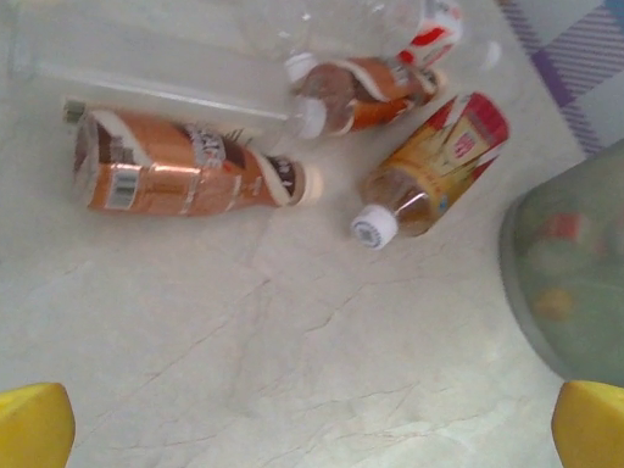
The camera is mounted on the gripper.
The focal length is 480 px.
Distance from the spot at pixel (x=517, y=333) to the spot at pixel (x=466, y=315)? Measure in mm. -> 61 millimeters
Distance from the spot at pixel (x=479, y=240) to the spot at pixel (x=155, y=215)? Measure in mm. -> 305 millimeters
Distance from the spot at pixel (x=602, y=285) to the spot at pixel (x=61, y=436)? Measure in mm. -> 388 millimeters
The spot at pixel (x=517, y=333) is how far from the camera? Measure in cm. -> 43.7 centimeters
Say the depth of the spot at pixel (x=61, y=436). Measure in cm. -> 9.0 centimeters
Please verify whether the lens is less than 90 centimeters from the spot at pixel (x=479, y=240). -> yes
